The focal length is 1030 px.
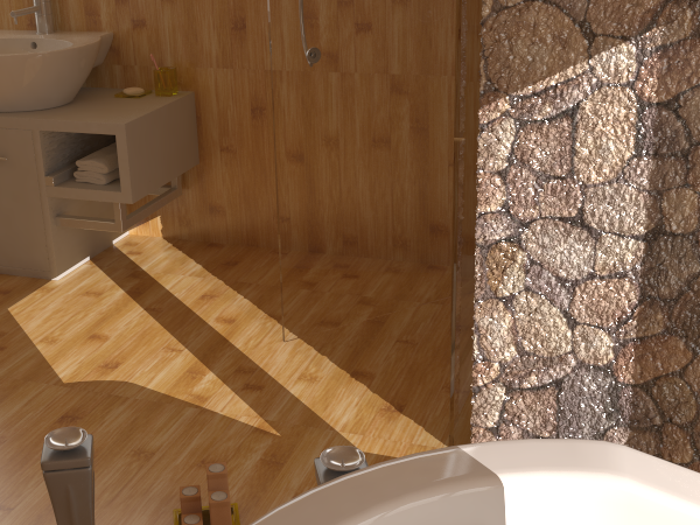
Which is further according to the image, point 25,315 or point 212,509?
point 25,315

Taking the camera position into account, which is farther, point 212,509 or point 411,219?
point 411,219

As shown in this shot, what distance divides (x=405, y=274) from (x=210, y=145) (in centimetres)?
99

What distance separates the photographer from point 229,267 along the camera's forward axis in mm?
3610

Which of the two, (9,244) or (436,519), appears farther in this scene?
(9,244)

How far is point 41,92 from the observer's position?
11.1 feet

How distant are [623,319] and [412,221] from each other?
1.05 metres

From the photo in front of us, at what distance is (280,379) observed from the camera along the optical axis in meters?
2.82

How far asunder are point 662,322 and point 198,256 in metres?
1.99

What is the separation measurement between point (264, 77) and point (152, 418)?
1408mm

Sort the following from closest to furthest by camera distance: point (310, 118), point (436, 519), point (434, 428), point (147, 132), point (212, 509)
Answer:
point (436, 519) → point (212, 509) → point (434, 428) → point (310, 118) → point (147, 132)

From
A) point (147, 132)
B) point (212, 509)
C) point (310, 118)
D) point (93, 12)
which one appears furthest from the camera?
point (93, 12)

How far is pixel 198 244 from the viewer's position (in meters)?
3.84

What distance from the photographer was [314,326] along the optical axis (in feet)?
9.91

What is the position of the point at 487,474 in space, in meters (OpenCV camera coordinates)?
(0.15, 0.23, 1.12)

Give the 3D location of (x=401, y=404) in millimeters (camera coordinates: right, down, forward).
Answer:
(132, 365, 2685)

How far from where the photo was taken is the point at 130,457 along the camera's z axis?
2454 millimetres

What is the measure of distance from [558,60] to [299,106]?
942 millimetres

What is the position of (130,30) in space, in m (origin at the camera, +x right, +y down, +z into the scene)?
(-0.79, -0.83, 3.66)

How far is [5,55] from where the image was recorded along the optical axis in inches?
129

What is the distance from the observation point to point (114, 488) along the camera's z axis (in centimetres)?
233

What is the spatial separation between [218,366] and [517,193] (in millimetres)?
1138

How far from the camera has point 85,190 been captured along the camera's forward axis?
3.36 meters
